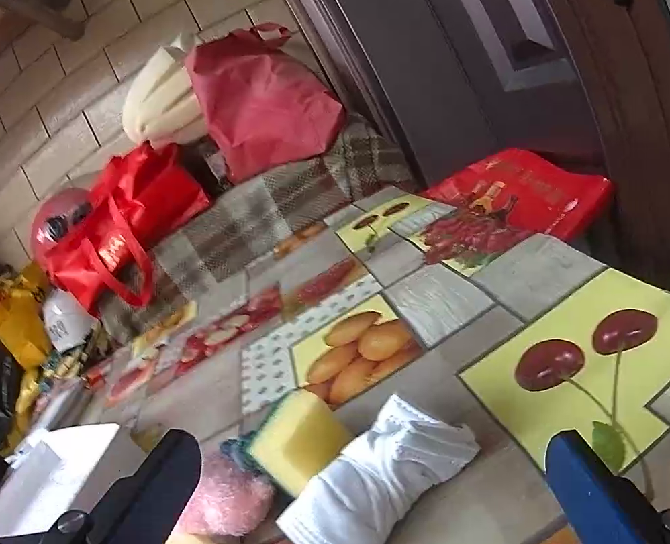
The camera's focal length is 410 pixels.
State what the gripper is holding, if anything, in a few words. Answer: nothing, the jaws are open
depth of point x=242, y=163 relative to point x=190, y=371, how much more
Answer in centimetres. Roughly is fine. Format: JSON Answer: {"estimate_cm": 35}
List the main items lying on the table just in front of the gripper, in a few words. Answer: yellow sponge, bundled white cloth, fuzzy pink item
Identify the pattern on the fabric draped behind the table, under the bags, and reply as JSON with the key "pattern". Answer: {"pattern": "plaid"}
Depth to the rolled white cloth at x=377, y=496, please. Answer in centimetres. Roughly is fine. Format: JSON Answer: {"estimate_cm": 15}
